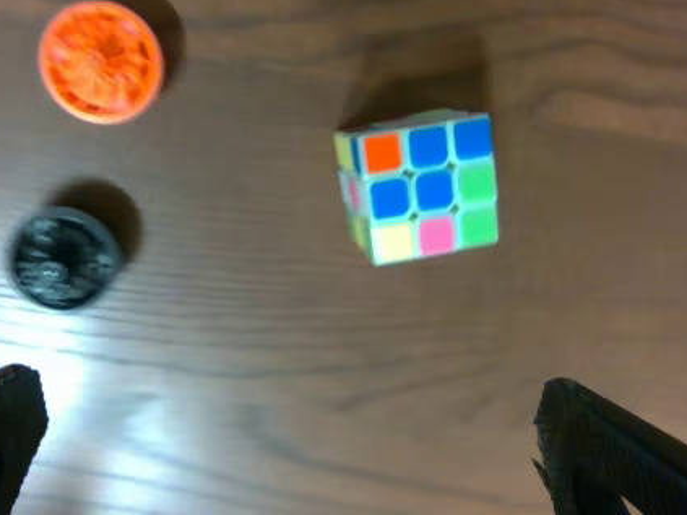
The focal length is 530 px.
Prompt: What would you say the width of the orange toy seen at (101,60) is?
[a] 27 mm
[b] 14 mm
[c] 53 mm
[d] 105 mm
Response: [c]

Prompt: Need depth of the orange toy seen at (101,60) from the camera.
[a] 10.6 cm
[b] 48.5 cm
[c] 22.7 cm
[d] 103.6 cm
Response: [c]

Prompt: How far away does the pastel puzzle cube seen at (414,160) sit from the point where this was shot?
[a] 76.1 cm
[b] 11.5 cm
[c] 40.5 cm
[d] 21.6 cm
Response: [d]

